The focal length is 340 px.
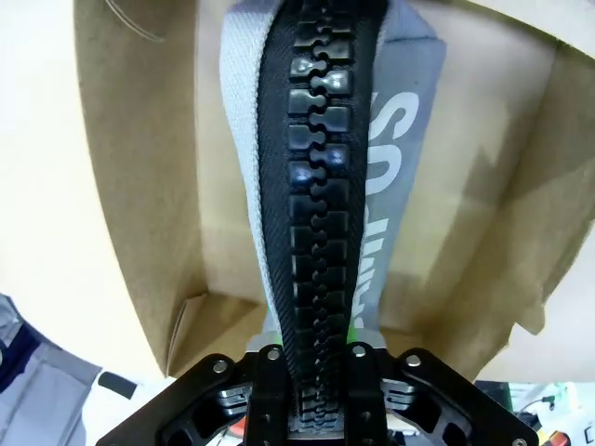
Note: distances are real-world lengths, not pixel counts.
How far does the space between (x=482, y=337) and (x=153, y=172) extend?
191mm

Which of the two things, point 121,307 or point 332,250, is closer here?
point 332,250

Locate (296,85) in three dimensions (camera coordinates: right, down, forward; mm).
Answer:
(0, -28, 63)

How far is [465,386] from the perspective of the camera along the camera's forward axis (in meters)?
0.088

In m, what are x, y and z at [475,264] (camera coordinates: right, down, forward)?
(0.111, 0.022, 0.191)

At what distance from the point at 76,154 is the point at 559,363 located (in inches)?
16.68

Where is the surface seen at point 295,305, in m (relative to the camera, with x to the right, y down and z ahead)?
(-0.001, 0.019, 0.082)

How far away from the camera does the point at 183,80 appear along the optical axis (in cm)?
15.0

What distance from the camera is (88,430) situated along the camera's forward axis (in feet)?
0.983

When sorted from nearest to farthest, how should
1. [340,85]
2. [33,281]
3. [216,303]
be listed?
[340,85]
[33,281]
[216,303]

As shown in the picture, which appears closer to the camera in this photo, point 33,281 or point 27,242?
point 27,242

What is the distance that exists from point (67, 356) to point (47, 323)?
4.161 metres

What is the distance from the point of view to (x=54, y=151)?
0.101 meters

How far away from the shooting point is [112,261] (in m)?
0.131

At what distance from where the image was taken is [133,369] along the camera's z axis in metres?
0.194

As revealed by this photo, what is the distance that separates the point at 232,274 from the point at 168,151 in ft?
0.378

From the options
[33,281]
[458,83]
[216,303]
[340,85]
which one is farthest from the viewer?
[216,303]

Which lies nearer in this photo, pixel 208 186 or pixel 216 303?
pixel 208 186

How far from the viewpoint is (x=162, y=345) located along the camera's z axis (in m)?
0.185

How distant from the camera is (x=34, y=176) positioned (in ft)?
0.361

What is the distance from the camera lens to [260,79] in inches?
2.53

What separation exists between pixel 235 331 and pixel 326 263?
0.177m

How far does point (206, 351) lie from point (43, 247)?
0.127 m
